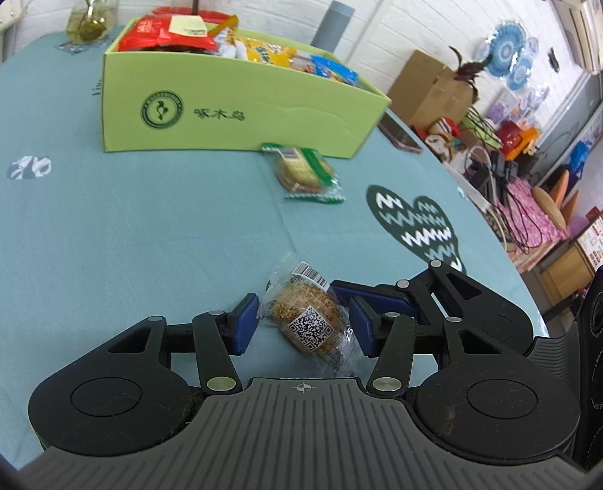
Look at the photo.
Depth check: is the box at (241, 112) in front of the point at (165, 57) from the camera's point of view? no
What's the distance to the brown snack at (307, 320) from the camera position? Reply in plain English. The depth is 142 millimetres.
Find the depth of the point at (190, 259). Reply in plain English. About 168 millimetres from the camera.
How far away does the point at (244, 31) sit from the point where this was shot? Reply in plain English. Around 281 millimetres.
